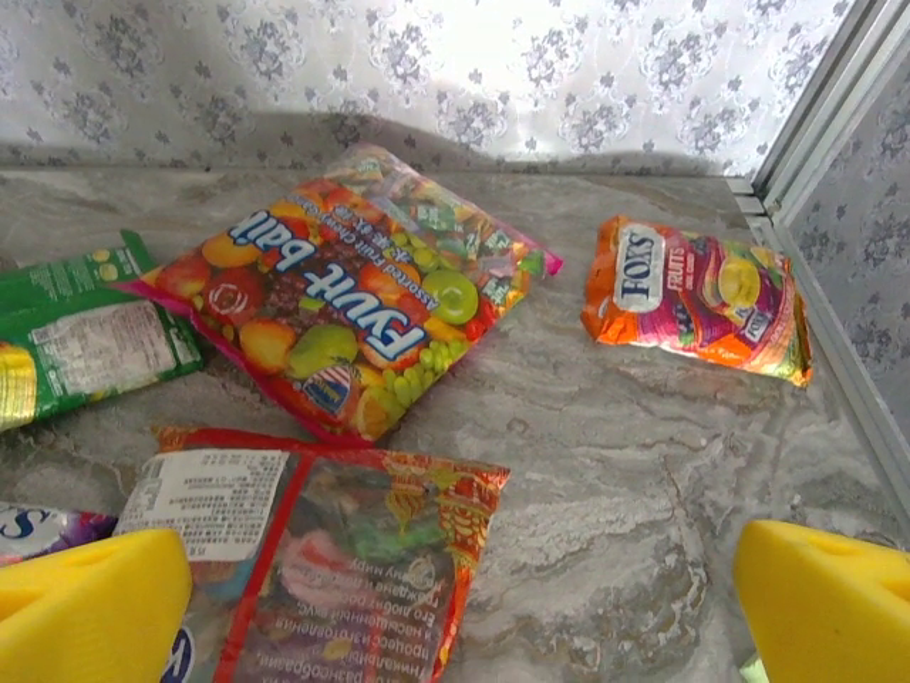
how far should the hand go to the side and up or down to be in front of the red packet at (357,557)
A. left by 4.9 centimetres / up by 13.8 centimetres
B. right by 4.9 centimetres / down by 13.8 centimetres
C. left by 4.9 centimetres / down by 13.8 centimetres
D. right by 4.9 centimetres / up by 13.8 centimetres
C. left by 4.9 centimetres / down by 13.8 centimetres
Moving forward 5 centimetres along where it's aimed, does the hand stay short of the red packet at (357,557)?
A. Yes
B. No
A. Yes
